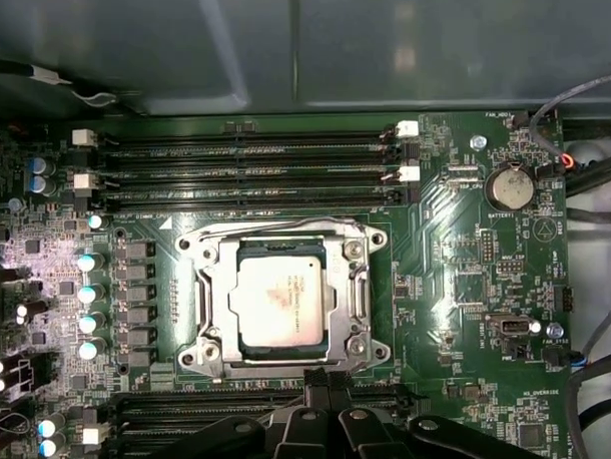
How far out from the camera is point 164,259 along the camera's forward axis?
193 millimetres

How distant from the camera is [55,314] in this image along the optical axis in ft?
0.628

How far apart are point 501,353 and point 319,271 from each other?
0.331ft

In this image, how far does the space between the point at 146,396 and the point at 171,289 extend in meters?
0.053

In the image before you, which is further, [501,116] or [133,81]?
[501,116]

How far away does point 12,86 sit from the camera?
0.158m

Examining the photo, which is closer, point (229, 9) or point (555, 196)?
point (229, 9)

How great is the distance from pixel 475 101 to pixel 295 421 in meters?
0.165

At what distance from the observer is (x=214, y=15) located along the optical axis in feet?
0.379

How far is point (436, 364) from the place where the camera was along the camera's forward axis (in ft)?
0.639

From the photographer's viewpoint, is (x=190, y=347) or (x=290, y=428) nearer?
(x=290, y=428)

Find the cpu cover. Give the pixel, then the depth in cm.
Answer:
(211, 306), 18.9 cm

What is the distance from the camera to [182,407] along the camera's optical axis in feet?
0.617

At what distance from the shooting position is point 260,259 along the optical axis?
18.7cm

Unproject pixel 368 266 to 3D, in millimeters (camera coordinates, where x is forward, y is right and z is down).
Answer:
(190, 30, 18)

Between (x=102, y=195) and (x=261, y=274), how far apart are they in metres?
0.084

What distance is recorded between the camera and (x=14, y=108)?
0.178m

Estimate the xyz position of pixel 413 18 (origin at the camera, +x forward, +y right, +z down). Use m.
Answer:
(0.119, 0.032, -0.063)
